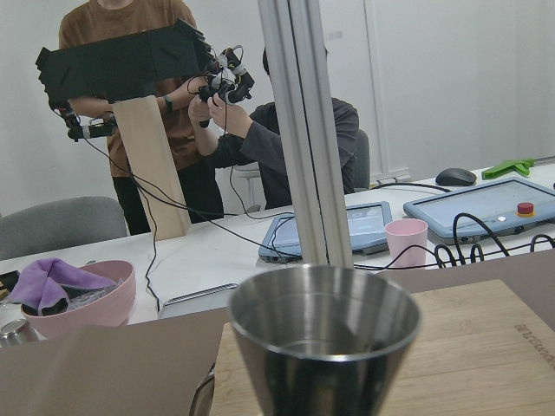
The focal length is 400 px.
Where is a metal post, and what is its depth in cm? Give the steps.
Location: (303, 130)
Edge pixels: (282, 137), (337, 127)
Apparent span = sqrt((337 - 282)^2 + (137 - 127)^2) = 56 px
Actual span: about 6.2 cm
Distance from the camera = focal length * actual span / apparent span = 400 * 6.2 / 56 = 44.3 cm
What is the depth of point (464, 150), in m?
2.421
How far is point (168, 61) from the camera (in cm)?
100.9
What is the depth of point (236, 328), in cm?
21.9
